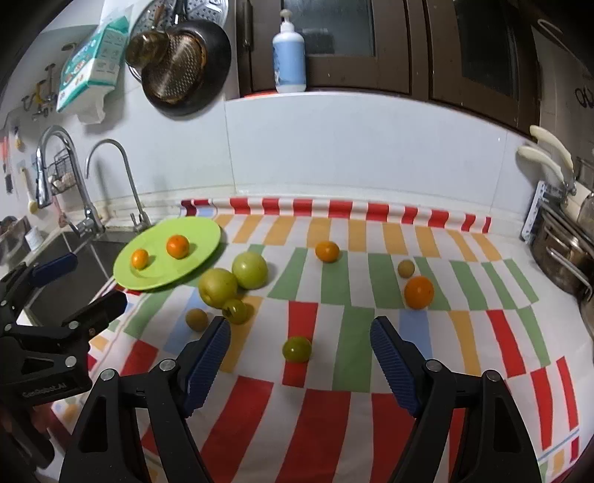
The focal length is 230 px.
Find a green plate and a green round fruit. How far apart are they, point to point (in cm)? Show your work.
Green plate: at (203, 233), depth ≈ 40.2 cm
Green round fruit: at (250, 269), depth ≈ 28.1 cm
Difference in the image plane ≈ 13.3 cm
Depth difference = 40.2 − 28.1 = 12.1 cm
Total distance = √(difference in the image plane² + depth difference²) = √(13.3² + 12.1²) = 18.0 cm
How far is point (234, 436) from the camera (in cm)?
14.8
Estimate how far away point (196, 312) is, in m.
0.239
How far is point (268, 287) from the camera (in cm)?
30.1
